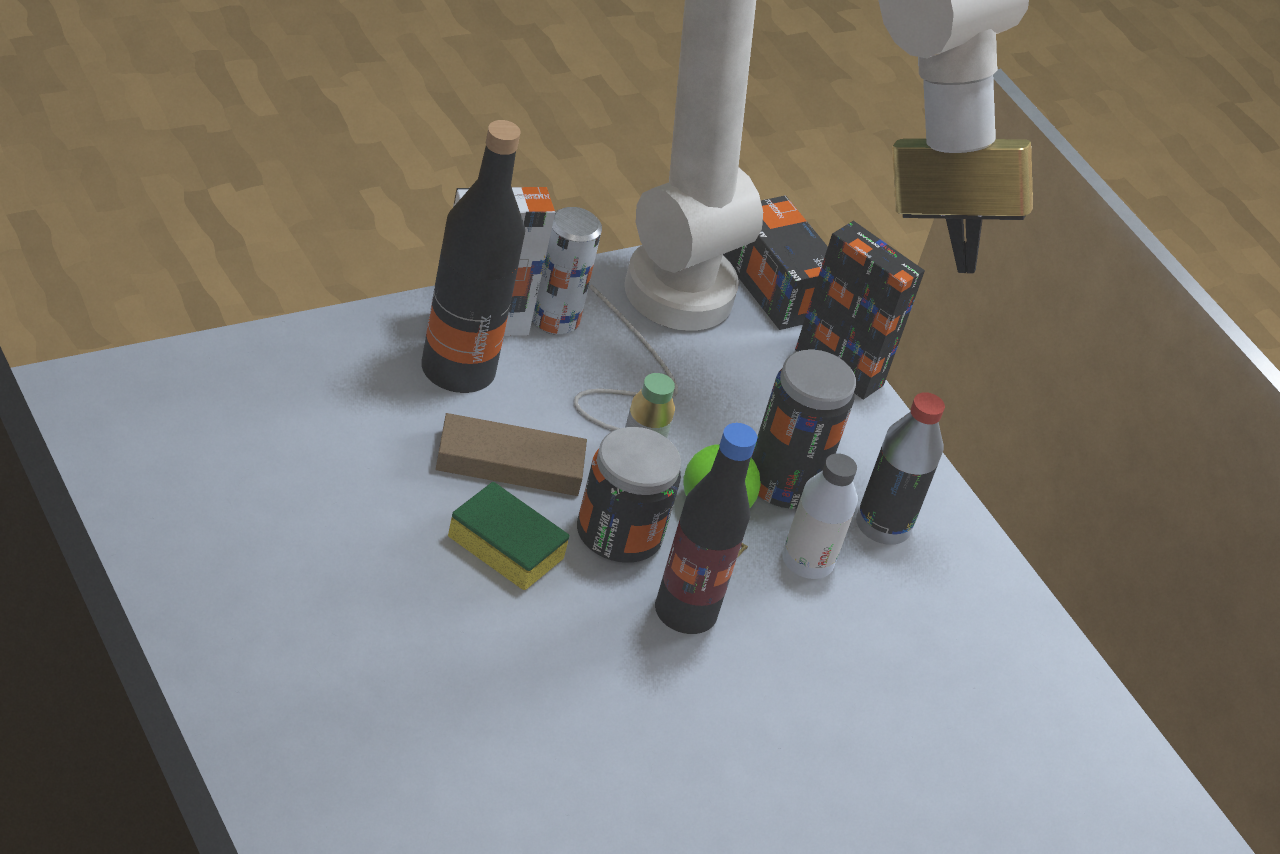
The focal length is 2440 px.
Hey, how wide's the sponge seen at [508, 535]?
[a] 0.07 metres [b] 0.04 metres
a
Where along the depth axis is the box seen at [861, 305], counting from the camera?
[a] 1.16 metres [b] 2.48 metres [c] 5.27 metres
b
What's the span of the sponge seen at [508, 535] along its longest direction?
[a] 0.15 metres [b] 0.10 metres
b
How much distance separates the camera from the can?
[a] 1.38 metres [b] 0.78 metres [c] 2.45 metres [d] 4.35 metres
c
